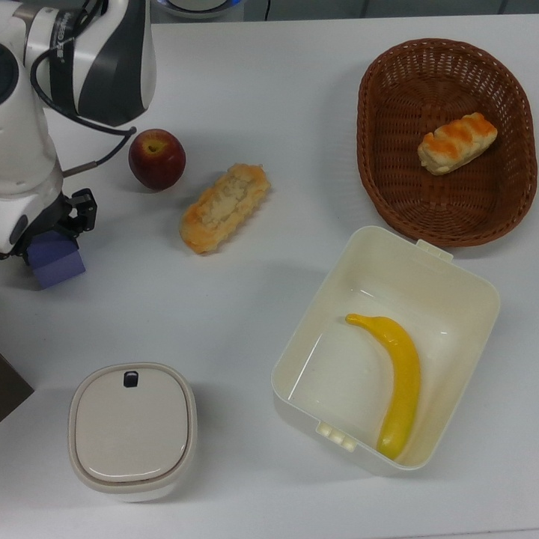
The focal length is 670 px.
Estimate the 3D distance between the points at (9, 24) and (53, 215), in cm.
21.3
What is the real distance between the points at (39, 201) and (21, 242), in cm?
13.9
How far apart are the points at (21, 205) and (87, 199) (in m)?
0.143
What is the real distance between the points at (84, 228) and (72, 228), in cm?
1.5
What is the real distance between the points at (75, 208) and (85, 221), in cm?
2.7
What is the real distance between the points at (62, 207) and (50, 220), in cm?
2.3
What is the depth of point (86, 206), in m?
0.798
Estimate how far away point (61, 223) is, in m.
0.801
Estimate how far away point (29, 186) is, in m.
0.656
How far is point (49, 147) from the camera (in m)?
0.656
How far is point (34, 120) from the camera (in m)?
0.593
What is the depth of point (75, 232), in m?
0.835
